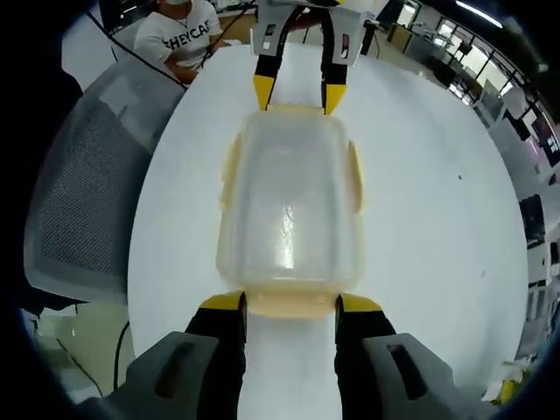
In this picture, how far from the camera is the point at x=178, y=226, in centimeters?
That's 20 cm.

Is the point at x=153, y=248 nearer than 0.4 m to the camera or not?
Yes

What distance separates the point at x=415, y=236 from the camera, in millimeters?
Close to 211 mm.

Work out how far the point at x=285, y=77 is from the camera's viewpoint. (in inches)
It's about 12 in away.

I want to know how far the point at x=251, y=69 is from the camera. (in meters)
I'd say 0.33 m.

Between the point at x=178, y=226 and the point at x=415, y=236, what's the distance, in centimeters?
Estimated: 31 cm.

